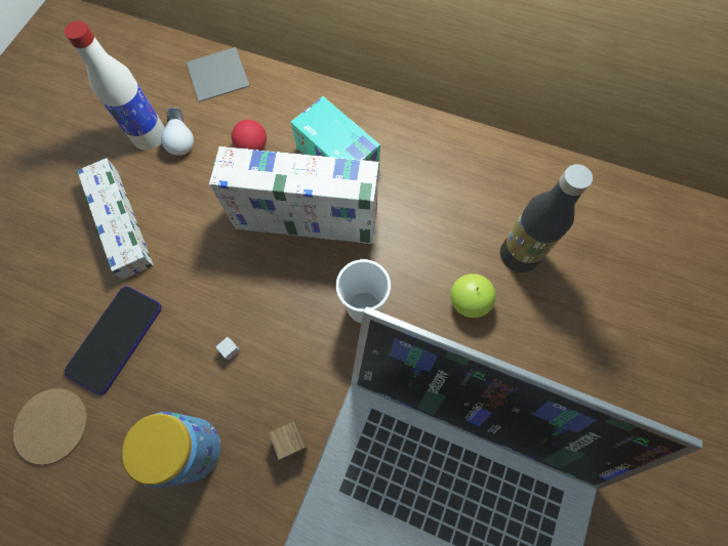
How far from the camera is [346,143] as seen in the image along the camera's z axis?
752 mm

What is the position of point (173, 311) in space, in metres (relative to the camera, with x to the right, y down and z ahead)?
(-0.284, 0.058, 0.745)

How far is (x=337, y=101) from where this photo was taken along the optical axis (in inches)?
34.22

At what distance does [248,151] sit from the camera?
671 mm

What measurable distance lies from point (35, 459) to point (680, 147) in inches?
47.70

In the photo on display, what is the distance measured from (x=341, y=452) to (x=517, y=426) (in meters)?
0.23

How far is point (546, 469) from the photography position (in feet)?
2.16

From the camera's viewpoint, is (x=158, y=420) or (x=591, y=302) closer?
(x=158, y=420)

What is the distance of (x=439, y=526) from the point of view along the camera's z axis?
63.7 cm

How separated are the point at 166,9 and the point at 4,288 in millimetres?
790

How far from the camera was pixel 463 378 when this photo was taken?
0.55 meters

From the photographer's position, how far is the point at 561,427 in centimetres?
55.3

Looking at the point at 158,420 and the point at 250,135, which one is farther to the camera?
the point at 250,135

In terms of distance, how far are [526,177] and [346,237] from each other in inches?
12.25

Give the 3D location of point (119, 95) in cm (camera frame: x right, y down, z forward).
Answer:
(-35.6, -25.9, 71.6)

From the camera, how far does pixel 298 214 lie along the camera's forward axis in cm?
70.9

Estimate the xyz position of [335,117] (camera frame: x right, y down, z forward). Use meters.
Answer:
(-0.044, -0.241, 0.768)

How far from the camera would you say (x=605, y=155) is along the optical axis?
1083 millimetres

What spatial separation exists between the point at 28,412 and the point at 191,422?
279 mm

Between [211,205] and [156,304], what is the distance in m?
0.18
